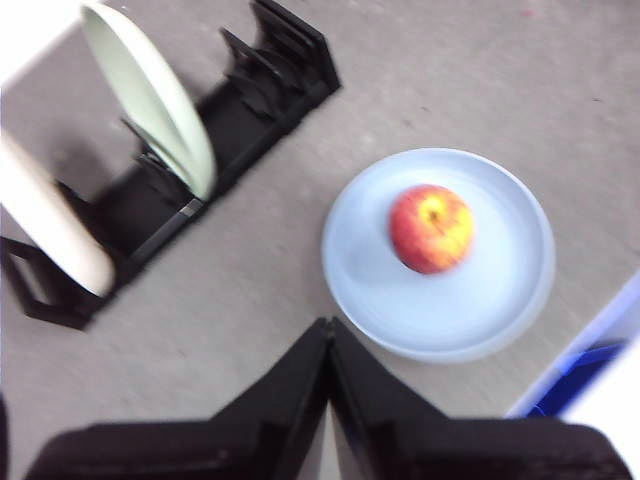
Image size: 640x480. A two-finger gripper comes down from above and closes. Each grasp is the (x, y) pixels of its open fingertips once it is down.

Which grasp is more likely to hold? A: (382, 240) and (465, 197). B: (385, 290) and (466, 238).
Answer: A

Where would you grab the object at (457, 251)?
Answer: [[382, 236], [479, 228]]

